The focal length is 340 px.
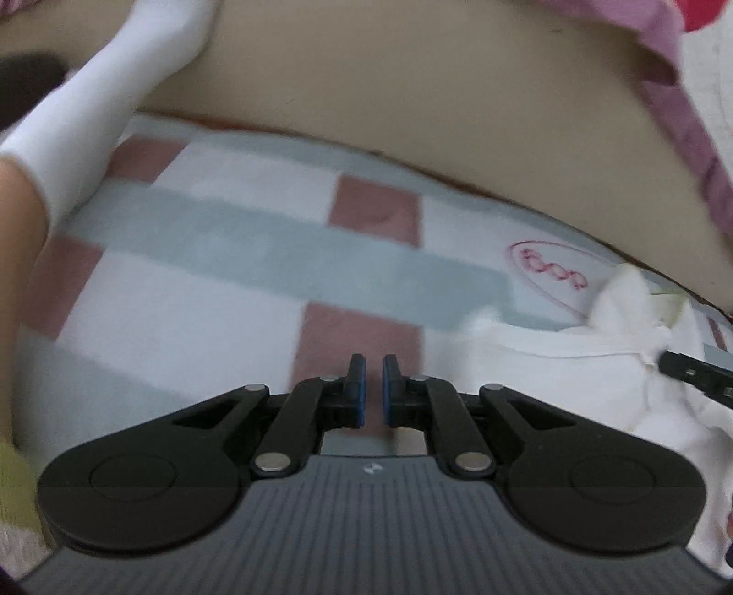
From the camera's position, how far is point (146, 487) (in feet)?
0.151

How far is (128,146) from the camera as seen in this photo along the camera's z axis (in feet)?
0.739

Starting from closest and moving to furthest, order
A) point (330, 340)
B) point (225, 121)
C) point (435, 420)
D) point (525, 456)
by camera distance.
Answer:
point (525, 456)
point (435, 420)
point (330, 340)
point (225, 121)

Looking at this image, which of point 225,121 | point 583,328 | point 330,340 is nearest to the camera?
point 330,340

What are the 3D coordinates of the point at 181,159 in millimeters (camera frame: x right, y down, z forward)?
(-153, -110, 232)

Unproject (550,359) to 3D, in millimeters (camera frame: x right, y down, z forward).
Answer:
(118, 42, 202)

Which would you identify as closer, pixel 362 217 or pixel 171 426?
pixel 171 426

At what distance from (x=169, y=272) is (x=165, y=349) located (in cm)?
5.0

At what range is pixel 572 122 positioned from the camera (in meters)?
0.256

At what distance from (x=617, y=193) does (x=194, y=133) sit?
440 millimetres

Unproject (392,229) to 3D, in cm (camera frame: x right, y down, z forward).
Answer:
(1.5, -4.8, 24.5)

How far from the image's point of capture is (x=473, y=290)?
0.750 ft

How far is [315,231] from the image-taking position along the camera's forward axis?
0.731 ft

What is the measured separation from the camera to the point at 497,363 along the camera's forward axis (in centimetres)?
19.0

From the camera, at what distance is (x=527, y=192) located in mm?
327

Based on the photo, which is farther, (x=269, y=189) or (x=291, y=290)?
(x=269, y=189)

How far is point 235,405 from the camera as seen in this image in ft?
0.288

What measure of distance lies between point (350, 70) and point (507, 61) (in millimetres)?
136

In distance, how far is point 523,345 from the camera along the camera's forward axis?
203 mm

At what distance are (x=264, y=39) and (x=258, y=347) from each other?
0.858ft

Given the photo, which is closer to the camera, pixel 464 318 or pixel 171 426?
pixel 171 426

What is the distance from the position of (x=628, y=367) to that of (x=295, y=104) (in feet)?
1.217

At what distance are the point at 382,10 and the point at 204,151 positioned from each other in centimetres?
18.8
